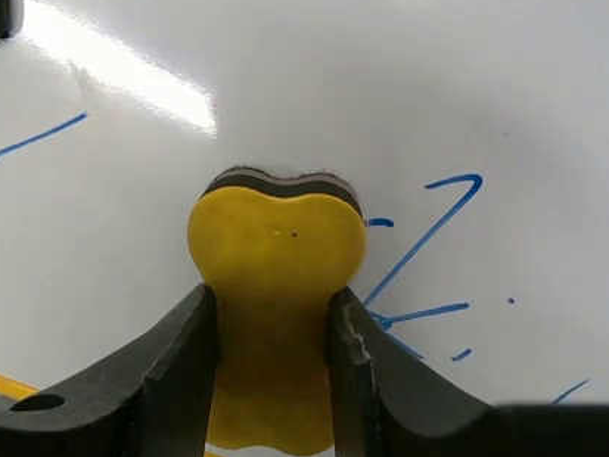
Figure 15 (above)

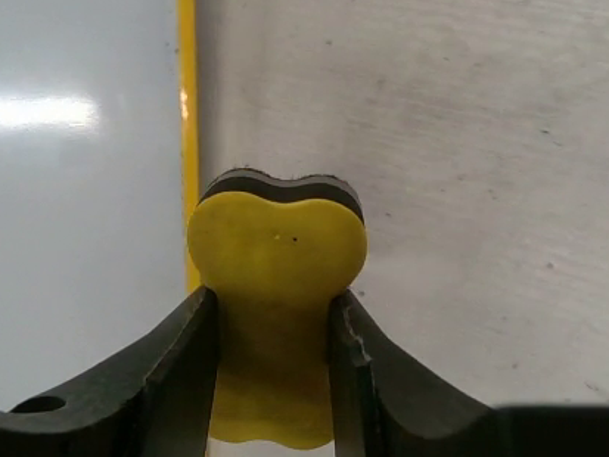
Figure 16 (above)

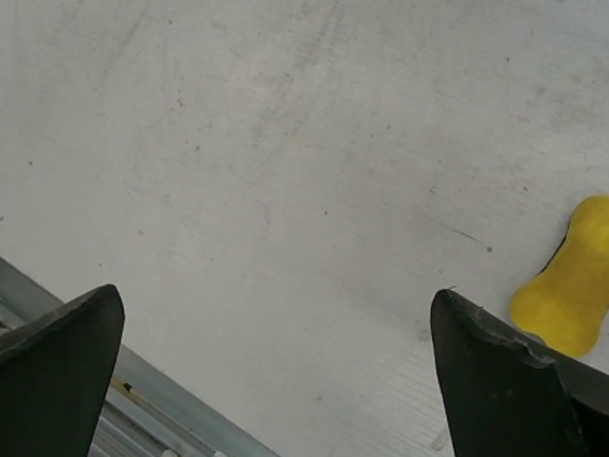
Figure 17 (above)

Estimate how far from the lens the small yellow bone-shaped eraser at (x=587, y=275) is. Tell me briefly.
Roughly 0.258 m.
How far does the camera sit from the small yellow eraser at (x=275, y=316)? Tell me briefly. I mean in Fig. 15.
0.135 m or so.
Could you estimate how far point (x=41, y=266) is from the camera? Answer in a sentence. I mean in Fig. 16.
That's 0.275 m.
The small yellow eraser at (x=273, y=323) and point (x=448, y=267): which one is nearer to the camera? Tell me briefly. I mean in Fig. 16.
the small yellow eraser at (x=273, y=323)
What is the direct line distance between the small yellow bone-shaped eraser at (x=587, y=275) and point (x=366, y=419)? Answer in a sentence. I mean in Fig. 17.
My estimate is 0.133 m.
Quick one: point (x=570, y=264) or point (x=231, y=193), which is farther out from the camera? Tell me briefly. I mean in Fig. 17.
Point (x=231, y=193), I'd say.
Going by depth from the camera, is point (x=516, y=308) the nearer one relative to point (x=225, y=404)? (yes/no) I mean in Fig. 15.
no
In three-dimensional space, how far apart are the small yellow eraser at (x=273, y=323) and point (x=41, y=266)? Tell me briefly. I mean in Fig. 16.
0.182 m or so.
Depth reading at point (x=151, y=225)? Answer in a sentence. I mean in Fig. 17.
It's about 0.370 m away.
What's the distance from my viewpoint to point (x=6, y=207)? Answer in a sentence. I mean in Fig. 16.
It's 0.271 m away.
